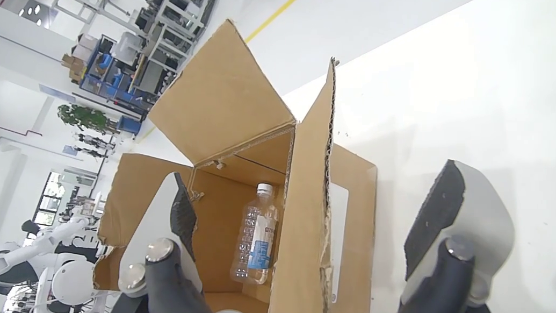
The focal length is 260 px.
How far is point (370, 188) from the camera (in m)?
0.355
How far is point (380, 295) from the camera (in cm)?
32.0
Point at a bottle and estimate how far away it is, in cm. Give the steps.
Position in the image: (260, 214)
Edge pixels: (247, 282), (267, 184)
Apparent size = √((267 - 247)² + (282 - 184)²) = 100 px
Actual size ≈ 17.6 cm
Depth = focal length · actual size / apparent size = 260 · 17.6 / 100 = 45.8 cm
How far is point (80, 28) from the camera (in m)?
4.734
